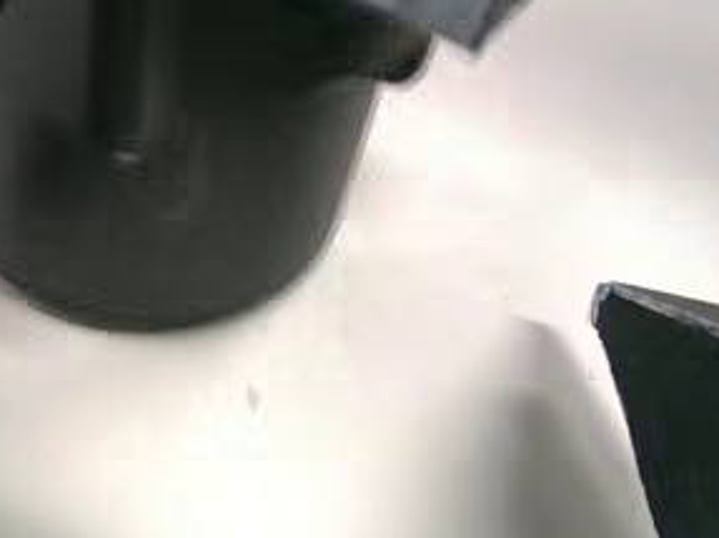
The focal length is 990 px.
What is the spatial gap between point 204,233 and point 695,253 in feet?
0.228

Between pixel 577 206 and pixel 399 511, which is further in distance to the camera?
pixel 577 206

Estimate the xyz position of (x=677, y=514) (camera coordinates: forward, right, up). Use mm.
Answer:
(91, 27, -21)

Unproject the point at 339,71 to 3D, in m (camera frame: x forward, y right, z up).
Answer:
(0.082, -0.002, 0.016)

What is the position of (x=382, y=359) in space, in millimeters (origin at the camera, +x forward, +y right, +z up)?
(115, 2, -10)

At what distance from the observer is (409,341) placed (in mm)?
117

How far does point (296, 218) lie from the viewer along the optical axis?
10.3cm

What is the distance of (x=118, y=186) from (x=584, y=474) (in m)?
0.059

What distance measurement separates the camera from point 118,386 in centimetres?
10.6

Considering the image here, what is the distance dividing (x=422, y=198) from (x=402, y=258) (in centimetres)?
1.0

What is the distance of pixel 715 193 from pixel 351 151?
6.2 centimetres

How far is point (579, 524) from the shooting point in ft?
0.350

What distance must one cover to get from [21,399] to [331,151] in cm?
4.2

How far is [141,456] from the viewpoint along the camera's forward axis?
0.332ft

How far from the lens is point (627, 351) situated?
0.099 metres

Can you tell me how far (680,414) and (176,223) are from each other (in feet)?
0.156

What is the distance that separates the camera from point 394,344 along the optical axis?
11.6cm

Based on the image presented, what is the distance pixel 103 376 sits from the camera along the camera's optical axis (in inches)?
4.18

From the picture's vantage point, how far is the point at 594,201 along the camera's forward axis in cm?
13.7
